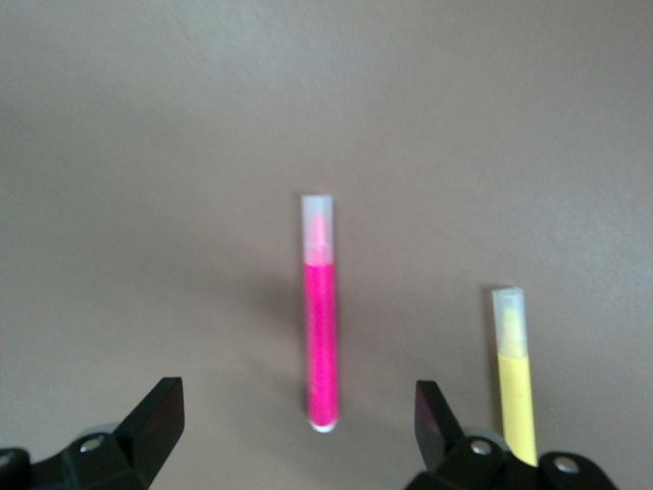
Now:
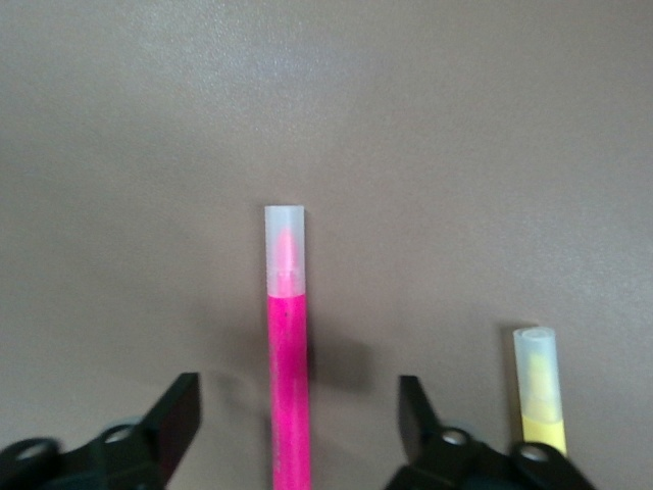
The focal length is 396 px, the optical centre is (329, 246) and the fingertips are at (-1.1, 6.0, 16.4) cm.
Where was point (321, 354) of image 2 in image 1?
[345, 309]
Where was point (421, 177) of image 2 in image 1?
[424, 170]
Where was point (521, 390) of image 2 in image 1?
[497, 335]
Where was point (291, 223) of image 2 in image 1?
[322, 210]
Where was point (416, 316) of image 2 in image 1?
[418, 280]
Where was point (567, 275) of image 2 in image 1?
[536, 247]
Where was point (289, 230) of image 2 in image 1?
[321, 215]
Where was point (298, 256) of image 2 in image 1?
[328, 234]
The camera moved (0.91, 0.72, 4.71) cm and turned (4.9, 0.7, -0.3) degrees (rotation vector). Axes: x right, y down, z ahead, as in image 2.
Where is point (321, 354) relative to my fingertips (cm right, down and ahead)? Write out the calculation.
Match in image 1: (345, 309)
Lens distortion: small
Without the rotation = (345, 309) rotated by (-4.9, -0.7, 0.3) degrees = (340, 344)
Disparity in x = 340 − 321 = 19 px
Pixels from centre = 340 − 329 = 11 px
Depth = (focal length × move right − pixels from centre × move ahead) ÷ disparity = (396 × 0.91 − 11 × 4.71) ÷ 19 = (360.36 − 51.81) ÷ 19 = 308.55 ÷ 19 = 16.2 cm
Right of the camera = (x − centre x) × depth ÷ focal length = (321 − 329) × 16.2 ÷ 396 = -0.3 cm
Down from the camera = (y − centre y) × depth ÷ focal length = (354 − 246) × 16.2 ÷ 396 = 4.4 cm
From the fingertips = (right, down, depth) − fingertips = (-0.3, 4.4, 16.2) − (-1.1, 6.0, 16.4) = (0.8, -1.6, -0.2) cm
Is that point where the fingertips would close? maybe
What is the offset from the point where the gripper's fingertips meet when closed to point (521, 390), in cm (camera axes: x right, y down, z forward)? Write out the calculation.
Match in image 1: (497, 335)
Lens distortion: small
Without the rotation = (497, 335) rotated by (-4.9, -0.7, 0.3) degrees = (495, 372)
Disparity in x = 495 − 521 = -26 px
Pixels from centre = 495 − 329 = 166 px
Depth = (focal length × move right − pixels from centre × move ahead) ÷ disparity = (396 × 0.91 − 166 × 4.71) ÷ (-26) = (360.36 − 781.86) ÷ (-26) = -421.5 ÷ (-26) = 16.2 cm
Right of the camera = (x − centre x) × depth ÷ focal length = (521 − 329) × 16.2 ÷ 396 = 7.9 cm
Down from the camera = (y − centre y) × depth ÷ focal length = (390 − 246) × 16.2 ÷ 396 = 5.9 cm
From the fingertips = (right, down, depth) − fingertips = (7.9, 5.9, 16.2) − (-1.1, 6.0, 16.4) = (9.0, -0.1, -0.2) cm
Is that point where the fingertips would close? no
